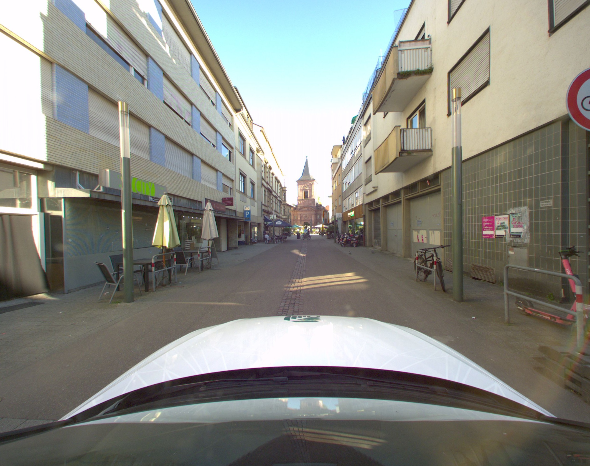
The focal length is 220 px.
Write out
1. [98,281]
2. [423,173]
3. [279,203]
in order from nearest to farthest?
[98,281] < [423,173] < [279,203]

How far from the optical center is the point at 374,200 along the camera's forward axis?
55.6 ft

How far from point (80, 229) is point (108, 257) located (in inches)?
48.8

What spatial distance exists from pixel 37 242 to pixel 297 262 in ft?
28.4

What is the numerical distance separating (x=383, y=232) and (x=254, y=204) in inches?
645

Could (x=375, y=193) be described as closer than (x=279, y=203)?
Yes

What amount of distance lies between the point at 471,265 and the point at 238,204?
58.3ft

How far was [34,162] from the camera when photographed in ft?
16.8

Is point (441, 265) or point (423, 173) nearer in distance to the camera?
point (441, 265)

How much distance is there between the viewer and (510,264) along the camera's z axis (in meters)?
3.45

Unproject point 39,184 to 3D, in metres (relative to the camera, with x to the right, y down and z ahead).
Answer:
(-6.54, -1.17, 5.55)

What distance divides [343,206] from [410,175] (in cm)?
2034

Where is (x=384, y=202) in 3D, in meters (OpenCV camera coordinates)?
(5.87, -2.00, 15.16)

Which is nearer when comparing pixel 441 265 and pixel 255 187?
pixel 441 265

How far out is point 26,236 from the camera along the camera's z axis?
17.4ft

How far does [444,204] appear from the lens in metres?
8.16

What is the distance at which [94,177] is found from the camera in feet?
21.6

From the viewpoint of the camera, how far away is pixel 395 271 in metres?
8.15

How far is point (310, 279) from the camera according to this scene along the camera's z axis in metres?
7.09

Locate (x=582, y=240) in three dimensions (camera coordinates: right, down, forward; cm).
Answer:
(546, 17, 426)

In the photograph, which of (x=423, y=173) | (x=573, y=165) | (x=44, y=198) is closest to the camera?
(x=573, y=165)

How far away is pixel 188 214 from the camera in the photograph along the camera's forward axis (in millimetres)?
12039

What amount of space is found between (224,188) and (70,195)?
40.3 feet
